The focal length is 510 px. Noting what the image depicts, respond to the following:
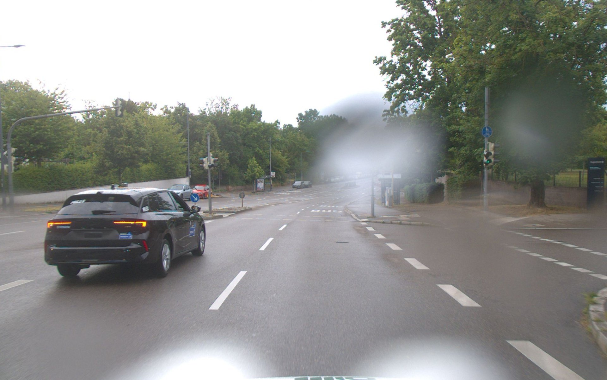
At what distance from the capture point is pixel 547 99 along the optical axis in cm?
2473

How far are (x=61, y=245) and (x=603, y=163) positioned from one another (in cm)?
2295

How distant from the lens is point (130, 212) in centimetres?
709

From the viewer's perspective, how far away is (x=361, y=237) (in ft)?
52.7

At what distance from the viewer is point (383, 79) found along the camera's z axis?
38.1 metres

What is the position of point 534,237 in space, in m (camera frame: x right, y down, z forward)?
(7.05, 1.48, 15.90)

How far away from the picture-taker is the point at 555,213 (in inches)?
870

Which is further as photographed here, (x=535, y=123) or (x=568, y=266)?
(x=535, y=123)

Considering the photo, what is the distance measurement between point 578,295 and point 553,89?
596 inches

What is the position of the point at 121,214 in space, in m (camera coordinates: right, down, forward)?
(-2.60, 0.36, 7.09)

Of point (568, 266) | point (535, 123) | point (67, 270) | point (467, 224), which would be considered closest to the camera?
point (67, 270)

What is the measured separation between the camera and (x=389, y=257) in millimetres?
11406

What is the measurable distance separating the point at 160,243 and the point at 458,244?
917cm

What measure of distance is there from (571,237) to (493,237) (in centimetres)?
228

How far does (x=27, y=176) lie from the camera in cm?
3905

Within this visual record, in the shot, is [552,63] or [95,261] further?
[552,63]

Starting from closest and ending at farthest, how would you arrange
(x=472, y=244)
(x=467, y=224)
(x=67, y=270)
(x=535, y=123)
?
(x=67, y=270) → (x=472, y=244) → (x=467, y=224) → (x=535, y=123)

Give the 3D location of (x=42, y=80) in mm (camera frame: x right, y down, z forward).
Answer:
(-22570, -8584, 43278)

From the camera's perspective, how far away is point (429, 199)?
43.9 metres

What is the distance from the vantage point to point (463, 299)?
7217mm

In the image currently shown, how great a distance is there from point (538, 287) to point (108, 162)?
1512 inches

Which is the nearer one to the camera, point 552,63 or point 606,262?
point 606,262

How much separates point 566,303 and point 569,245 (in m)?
7.49
